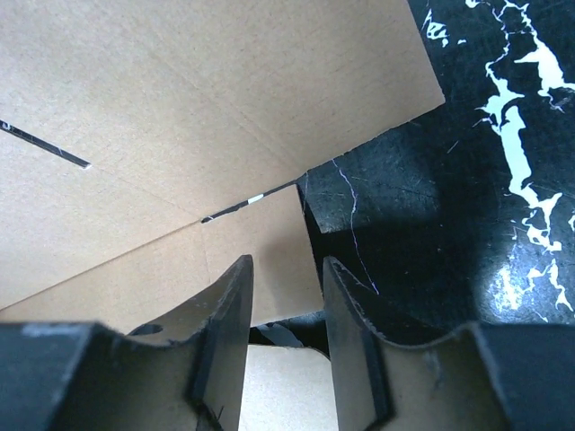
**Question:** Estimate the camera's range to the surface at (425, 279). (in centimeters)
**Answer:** I'd say 13.5 cm.

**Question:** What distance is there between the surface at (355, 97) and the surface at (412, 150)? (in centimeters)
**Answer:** I'd say 3.1 cm.

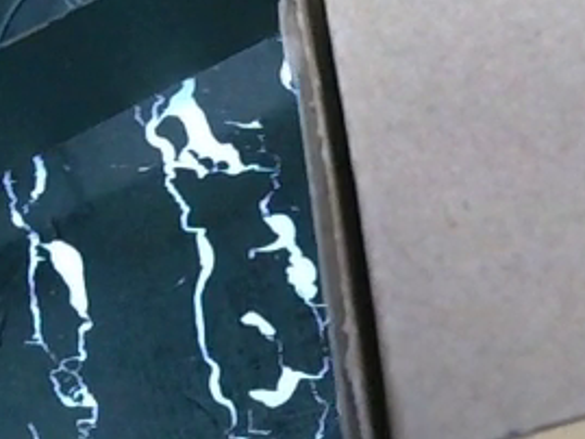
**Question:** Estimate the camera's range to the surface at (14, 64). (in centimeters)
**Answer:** I'd say 21.8 cm.

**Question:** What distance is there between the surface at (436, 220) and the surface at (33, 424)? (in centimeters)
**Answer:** I'd say 22.2 cm.

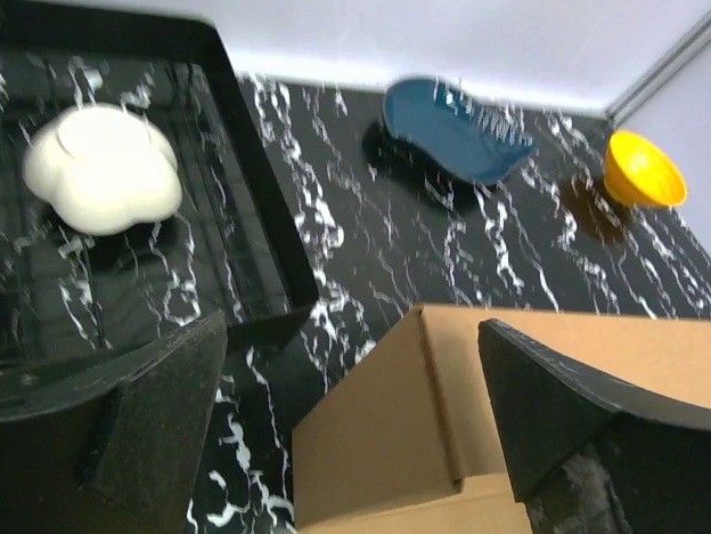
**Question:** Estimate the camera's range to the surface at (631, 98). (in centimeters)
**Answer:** I'd say 75.1 cm.

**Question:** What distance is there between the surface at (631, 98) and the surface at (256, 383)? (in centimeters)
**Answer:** I'd say 79.1 cm.

